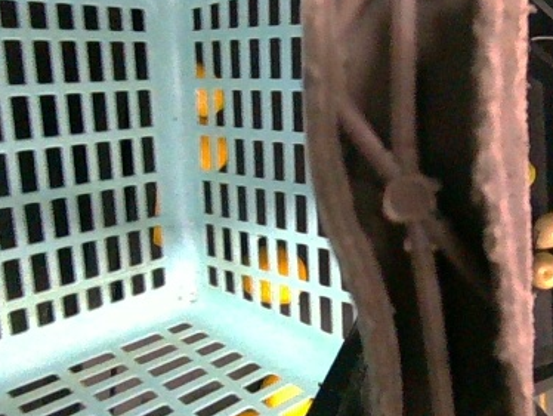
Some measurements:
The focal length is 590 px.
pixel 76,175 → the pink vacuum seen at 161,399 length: Not in this picture.
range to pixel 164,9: 33.9 cm.
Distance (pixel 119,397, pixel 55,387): 3.7 cm.
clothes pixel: No clothes visible.
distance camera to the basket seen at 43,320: 33.5 cm.
